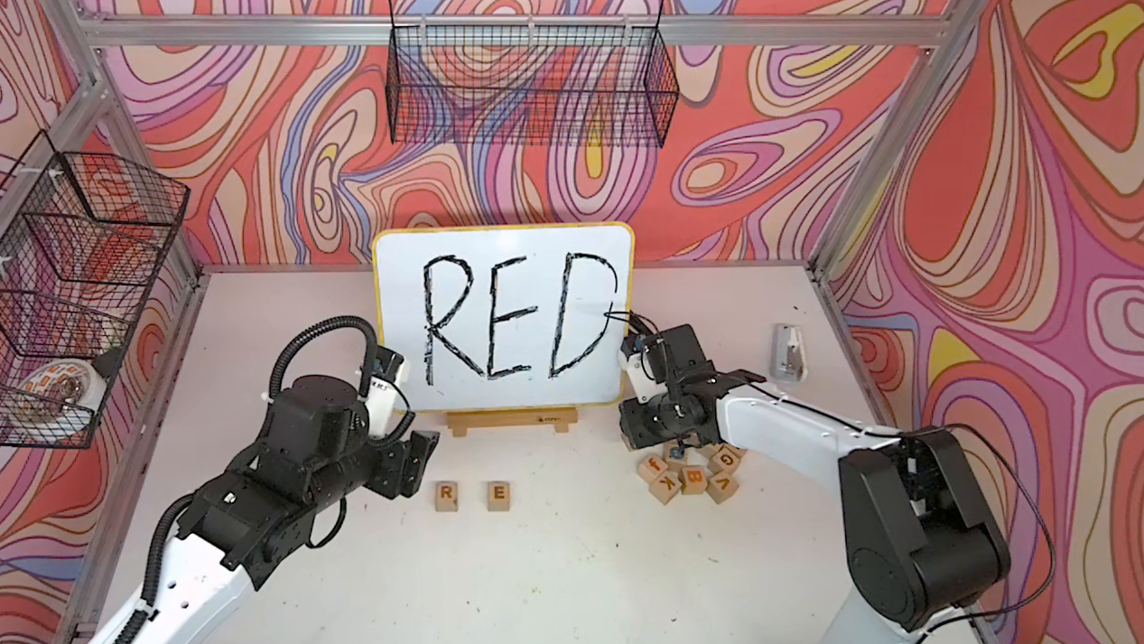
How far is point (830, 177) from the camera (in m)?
1.127
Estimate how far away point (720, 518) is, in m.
0.925
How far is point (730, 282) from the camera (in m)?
1.256
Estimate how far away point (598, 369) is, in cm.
94.5
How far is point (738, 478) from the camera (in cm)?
95.3
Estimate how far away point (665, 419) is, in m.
0.804
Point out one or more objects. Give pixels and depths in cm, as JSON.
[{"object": "grey whiteboard eraser", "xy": [789, 344], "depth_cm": 108.6}, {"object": "tape roll in basket", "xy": [76, 380], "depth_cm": 72.9}, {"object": "wooden whiteboard stand", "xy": [459, 422], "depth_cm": 96.7}, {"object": "whiteboard with yellow rim", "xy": [479, 316], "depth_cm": 91.4}]
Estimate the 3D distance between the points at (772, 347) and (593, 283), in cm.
39.3
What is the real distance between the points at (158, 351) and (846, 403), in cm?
114.7
